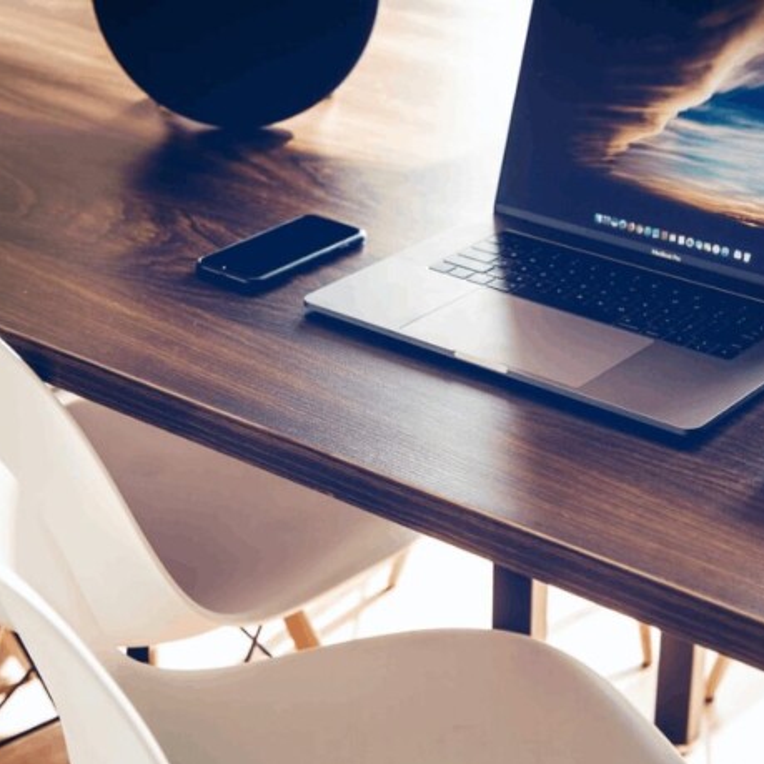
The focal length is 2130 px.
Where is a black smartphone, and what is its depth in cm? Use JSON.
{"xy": [278, 252], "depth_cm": 160.4}
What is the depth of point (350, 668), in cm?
151.7
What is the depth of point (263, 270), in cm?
157.1
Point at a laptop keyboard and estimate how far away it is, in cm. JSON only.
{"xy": [618, 293], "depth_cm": 152.6}
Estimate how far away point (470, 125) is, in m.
1.929
